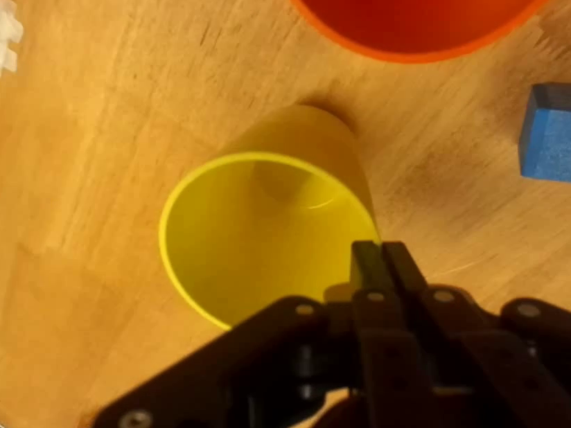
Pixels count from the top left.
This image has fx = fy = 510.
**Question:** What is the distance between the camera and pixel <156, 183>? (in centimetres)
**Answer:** 29.5

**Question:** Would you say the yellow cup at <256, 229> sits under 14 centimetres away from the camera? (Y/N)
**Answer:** N

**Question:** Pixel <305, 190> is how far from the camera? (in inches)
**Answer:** 9.6

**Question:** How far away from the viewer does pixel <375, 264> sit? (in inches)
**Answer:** 5.9

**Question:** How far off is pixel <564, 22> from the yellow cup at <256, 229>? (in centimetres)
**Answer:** 14.6

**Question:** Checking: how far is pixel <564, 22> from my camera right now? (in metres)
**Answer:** 0.192

